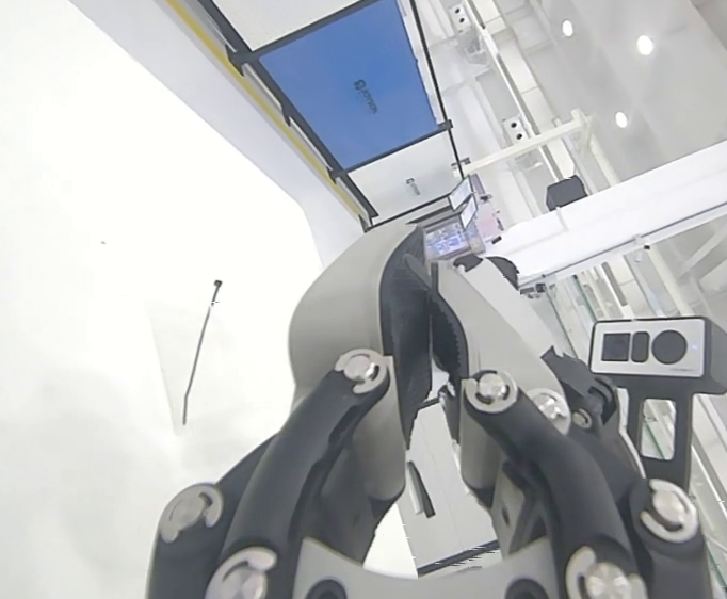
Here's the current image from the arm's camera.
### please estimate depth for the spot at 53,365
Reply in plain English.
The image puts the spot at 53,365 at a depth of 27 cm.

### Which is at less depth: the spot at 725,435 or the spot at 203,49? Reply in plain English.
Looking at the spot at 725,435 and the spot at 203,49, the camera sits closer to the spot at 203,49.

### Need to know if the spot at 256,46 is further from the camera than the spot at 724,242. Write 1 for yes and 0 for no.
0

### Tell me the distance from the camera to the spot at 530,60. Reply in plain English.
Relative to the camera, the spot at 530,60 sits at a depth of 484 cm.

